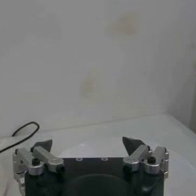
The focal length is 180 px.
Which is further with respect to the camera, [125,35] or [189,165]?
[125,35]

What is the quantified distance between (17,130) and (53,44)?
1.132ft

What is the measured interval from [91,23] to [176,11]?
264 millimetres

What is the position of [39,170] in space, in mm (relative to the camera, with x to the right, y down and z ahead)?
(-48, 60, 139)

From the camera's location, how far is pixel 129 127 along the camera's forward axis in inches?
22.83

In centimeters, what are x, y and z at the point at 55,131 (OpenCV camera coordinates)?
(-15.7, 12.3, 62.5)

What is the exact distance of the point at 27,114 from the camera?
622mm

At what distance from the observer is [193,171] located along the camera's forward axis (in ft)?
1.046

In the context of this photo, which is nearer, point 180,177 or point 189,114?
point 180,177

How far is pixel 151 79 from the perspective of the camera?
618 millimetres

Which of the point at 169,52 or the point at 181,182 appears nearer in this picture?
the point at 181,182

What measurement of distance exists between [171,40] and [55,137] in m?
0.494

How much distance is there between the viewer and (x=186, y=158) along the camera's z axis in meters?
0.399

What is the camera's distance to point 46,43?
0.564 metres

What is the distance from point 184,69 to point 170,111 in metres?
0.149

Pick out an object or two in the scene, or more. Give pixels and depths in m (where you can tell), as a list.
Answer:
- plate (110, 145): 0.466 m
- black cable (28, 137)

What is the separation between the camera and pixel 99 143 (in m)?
0.468

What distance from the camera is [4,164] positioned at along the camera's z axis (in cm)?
46.7
